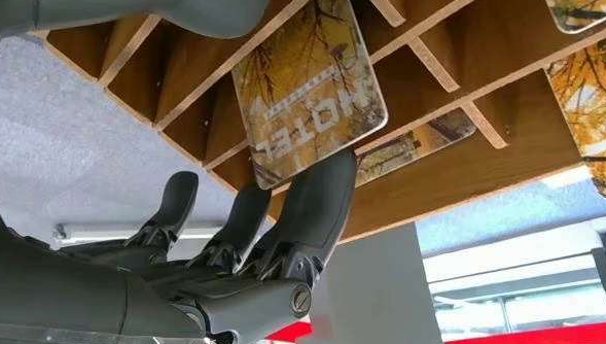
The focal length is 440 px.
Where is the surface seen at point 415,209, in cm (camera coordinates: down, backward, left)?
(1.3, -15.3, -3.7)

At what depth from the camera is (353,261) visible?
2.360 feet

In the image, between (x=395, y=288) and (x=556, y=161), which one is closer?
(x=556, y=161)

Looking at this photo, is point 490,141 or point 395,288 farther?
point 395,288

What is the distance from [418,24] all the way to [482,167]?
53 mm

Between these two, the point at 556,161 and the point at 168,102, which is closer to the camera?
the point at 556,161

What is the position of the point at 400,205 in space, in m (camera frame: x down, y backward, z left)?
(0.012, -0.157, -0.033)

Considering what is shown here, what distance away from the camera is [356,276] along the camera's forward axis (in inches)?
27.95

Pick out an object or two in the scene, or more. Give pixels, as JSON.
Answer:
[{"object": "card", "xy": [310, 82]}]

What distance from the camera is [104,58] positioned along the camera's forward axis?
0.487 ft

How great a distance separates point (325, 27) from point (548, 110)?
0.067m

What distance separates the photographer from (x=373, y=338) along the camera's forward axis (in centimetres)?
67.6

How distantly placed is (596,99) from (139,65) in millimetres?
143

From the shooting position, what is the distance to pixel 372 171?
6.48 inches

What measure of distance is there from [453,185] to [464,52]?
42mm

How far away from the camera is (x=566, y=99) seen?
122 mm

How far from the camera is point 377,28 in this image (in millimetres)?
121

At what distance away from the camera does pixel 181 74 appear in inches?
6.01
